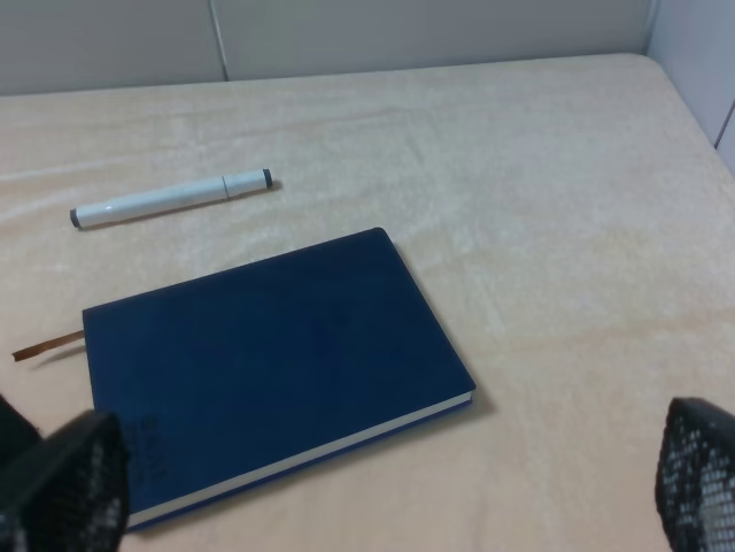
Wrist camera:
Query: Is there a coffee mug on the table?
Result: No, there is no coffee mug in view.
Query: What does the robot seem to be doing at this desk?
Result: It seems to be getting ready to handle the stationery on the desk, though the exact goal isn't clear.
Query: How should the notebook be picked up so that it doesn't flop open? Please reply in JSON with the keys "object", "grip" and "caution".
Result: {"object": "notebook", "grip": "pinch both covers together firmly near the spine", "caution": "keep the covers pressed shut and don't pull on the ribbon bookmark"}
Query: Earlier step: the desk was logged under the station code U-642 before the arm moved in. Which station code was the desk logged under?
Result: Station code U-642
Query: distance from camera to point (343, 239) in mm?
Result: 489 mm
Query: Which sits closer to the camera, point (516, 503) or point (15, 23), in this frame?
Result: point (516, 503)
